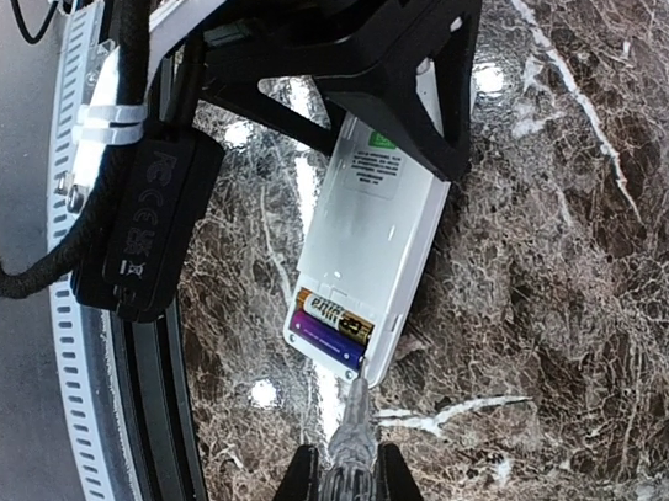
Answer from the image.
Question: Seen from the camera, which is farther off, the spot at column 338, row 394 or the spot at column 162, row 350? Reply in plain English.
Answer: I'd go with the spot at column 162, row 350.

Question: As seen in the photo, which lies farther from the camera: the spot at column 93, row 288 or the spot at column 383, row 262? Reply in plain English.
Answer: Probably the spot at column 383, row 262.

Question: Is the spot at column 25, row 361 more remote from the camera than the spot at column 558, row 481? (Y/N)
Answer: Y.

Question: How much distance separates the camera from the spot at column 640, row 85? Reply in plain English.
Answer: That's 0.157 m.

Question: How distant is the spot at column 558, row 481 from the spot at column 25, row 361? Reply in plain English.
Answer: Straight line: 0.379 m.

